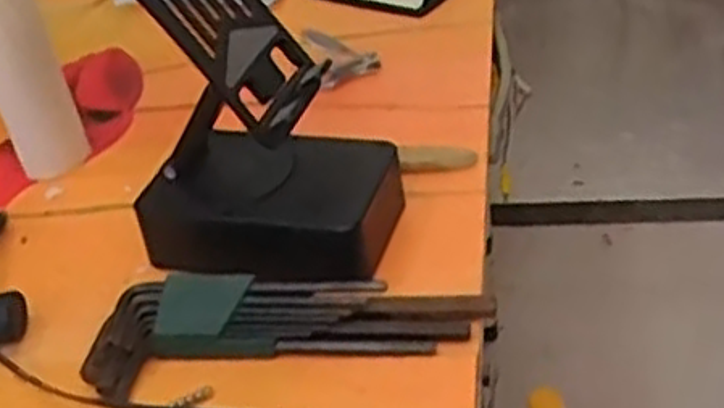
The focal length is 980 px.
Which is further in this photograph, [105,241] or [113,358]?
[105,241]

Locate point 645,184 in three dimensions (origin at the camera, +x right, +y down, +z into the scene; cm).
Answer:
(40.4, -2.7, 137.1)

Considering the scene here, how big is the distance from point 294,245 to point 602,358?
733 millimetres

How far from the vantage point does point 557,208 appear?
140.2 centimetres

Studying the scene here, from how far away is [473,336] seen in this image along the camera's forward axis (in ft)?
1.448

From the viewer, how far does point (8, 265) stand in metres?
0.536

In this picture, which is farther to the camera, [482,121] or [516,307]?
[516,307]

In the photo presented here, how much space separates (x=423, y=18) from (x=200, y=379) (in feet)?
1.184

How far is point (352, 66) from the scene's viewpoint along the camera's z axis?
2.123ft

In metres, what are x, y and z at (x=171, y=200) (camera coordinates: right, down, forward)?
(-0.094, -0.002, 0.500)

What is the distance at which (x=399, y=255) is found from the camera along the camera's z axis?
505 mm

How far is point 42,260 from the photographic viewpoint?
0.535 m

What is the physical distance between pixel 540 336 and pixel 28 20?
2.504ft

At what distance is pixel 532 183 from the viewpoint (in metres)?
1.456

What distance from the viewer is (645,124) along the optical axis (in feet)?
4.911

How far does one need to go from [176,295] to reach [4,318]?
0.082m

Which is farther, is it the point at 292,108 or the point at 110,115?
the point at 110,115

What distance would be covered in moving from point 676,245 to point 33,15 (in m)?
0.963

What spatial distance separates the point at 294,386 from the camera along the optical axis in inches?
16.68

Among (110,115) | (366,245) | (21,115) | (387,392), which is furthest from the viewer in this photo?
(110,115)

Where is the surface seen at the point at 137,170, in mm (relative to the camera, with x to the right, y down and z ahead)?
(-133, -20, 597)

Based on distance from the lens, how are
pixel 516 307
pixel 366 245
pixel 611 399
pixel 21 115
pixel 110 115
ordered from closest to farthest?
pixel 366 245 < pixel 21 115 < pixel 110 115 < pixel 611 399 < pixel 516 307

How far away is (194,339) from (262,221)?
0.072 m
